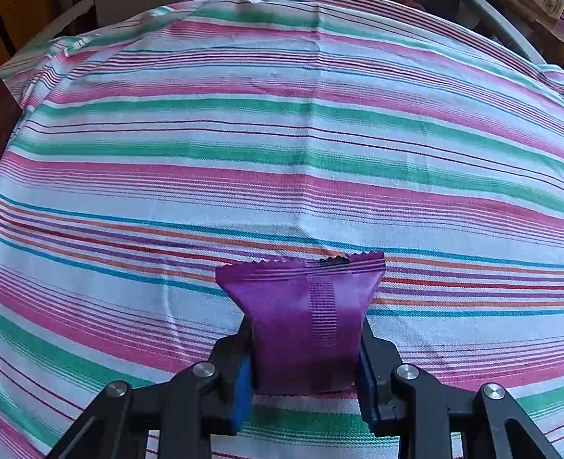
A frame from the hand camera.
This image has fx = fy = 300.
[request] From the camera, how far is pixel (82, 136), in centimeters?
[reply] I'd say 18.4 cm.
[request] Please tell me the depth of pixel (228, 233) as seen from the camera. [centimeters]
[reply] 14.4 cm, roughly.
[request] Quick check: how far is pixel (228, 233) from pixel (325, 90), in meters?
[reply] 0.128 m
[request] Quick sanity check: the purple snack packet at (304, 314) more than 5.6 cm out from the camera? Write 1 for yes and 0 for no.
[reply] 1
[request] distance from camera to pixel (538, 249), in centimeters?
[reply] Pixel (538, 249) sits about 13.4 cm away.
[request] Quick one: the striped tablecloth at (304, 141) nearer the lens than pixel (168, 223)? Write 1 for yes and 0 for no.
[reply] 0
